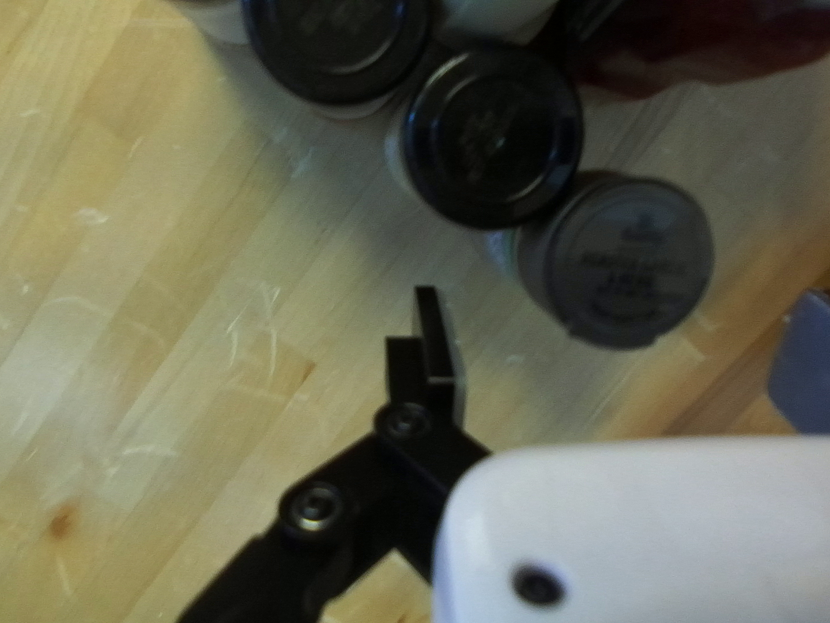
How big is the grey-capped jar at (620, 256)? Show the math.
True size ≈ 4.3 cm
Opposite edges: (554, 317), (689, 194)
Size in pixels = √((689 − 554)² + (317 − 194)²) = 183 px
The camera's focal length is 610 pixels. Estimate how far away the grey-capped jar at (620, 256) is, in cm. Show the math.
Distance = focal length × true size / size in pixels = 610 × 4.3 / 183 = 14.3 cm
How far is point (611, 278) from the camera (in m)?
0.150
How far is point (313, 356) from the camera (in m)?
0.271
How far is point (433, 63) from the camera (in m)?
0.145
